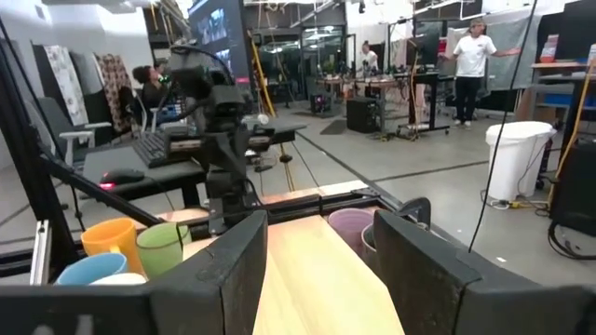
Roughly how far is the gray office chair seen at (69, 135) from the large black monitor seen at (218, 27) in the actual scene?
2401 mm

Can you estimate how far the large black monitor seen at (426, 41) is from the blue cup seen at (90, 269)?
5058 mm

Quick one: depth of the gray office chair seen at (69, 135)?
2742 mm

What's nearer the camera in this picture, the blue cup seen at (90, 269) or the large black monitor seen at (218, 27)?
The blue cup

